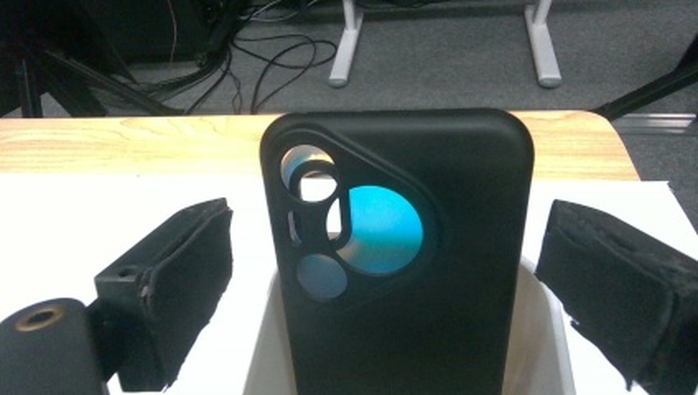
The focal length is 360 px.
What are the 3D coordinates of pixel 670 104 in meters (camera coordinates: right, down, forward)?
(1.031, -0.298, 1.131)

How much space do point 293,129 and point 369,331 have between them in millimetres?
70

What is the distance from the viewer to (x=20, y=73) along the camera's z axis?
1137 millimetres

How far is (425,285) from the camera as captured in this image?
0.364ft

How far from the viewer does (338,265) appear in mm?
112

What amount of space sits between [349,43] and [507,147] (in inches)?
58.98

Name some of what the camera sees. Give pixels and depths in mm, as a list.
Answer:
- black phone case [402,272]: 110 mm

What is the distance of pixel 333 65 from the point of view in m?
1.44

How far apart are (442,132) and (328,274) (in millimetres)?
55

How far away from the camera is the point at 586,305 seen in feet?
0.25

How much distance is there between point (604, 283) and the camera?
0.07 meters

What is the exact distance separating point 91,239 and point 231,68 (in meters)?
1.40

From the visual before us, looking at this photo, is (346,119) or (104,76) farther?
(104,76)

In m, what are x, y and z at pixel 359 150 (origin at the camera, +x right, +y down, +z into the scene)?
(0.003, -0.013, 0.100)

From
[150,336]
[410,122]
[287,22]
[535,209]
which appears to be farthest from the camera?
[287,22]

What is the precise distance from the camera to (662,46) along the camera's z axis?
4.184 ft

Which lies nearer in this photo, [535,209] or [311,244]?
[311,244]

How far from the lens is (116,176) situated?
0.30 metres
